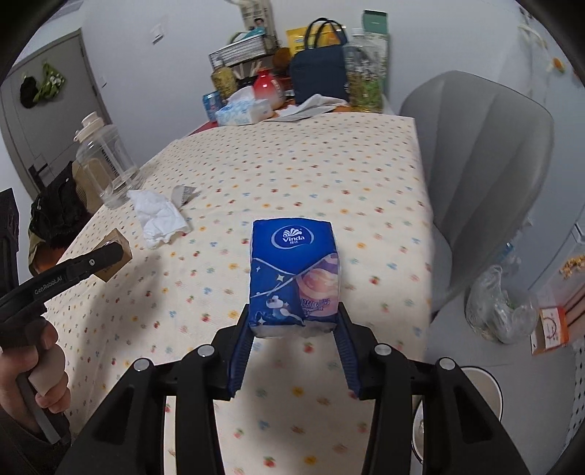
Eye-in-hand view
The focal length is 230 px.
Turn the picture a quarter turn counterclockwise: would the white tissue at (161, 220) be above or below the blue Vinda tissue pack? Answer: below
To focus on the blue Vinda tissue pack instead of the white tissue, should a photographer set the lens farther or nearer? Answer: nearer
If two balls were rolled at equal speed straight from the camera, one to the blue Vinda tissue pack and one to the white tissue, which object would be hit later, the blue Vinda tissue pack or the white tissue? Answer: the white tissue
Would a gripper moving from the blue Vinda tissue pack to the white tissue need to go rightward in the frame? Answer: no
